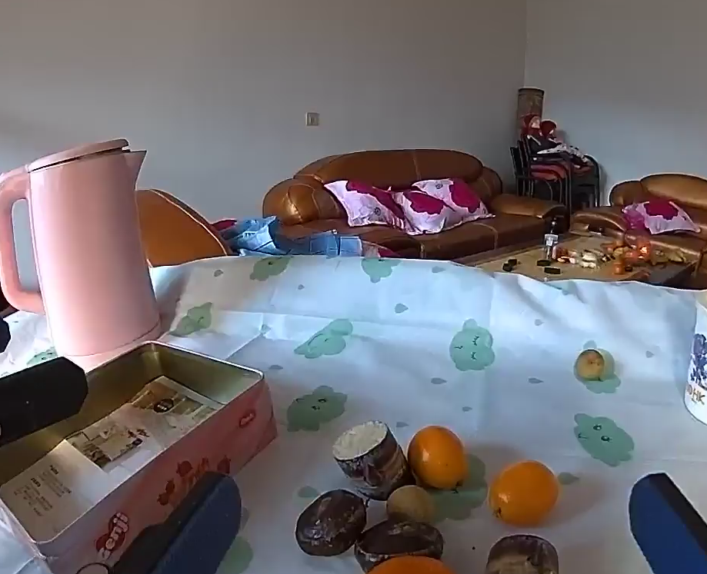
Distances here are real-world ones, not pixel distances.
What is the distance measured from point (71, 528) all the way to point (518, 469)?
9.54 inches

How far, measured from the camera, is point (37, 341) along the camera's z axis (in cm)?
51.6

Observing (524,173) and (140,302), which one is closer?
(140,302)

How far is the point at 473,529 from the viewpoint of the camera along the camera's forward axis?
23.0cm

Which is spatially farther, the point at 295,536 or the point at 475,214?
the point at 475,214

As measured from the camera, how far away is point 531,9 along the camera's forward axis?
160.51 inches

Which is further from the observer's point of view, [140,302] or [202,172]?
[202,172]

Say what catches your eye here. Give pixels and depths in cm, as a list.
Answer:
- cloth (697, 487): 22.6 cm

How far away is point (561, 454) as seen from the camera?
282mm

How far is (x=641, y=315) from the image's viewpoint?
40.3cm

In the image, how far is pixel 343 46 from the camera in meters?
3.045

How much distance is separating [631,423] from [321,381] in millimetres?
262

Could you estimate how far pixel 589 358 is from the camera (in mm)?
377

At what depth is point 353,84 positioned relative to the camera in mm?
3178

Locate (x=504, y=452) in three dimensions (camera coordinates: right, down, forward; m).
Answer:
(0.100, 0.112, 0.292)

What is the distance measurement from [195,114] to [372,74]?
4.517ft

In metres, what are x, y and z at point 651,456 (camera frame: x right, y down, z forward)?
(0.206, 0.116, 0.266)

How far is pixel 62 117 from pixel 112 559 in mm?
2566
